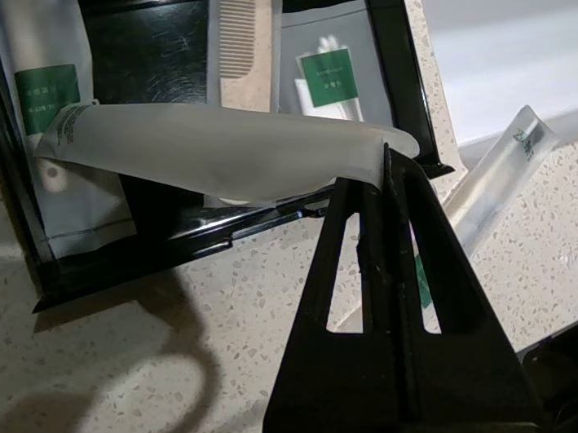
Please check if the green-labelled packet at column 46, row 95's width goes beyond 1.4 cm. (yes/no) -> Yes
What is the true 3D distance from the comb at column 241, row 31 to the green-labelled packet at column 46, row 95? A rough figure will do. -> Measured in 3D, the distance from the comb at column 241, row 31 to the green-labelled packet at column 46, row 95 is 10 cm.
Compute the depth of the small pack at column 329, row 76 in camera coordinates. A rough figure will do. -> The small pack at column 329, row 76 lies at roughly 30 cm from the camera.
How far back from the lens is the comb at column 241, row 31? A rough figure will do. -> In this image, the depth of the comb at column 241, row 31 is roughly 28 cm.
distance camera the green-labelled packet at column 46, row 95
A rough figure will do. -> The estimated depth of the green-labelled packet at column 46, row 95 from the camera is 24 cm.
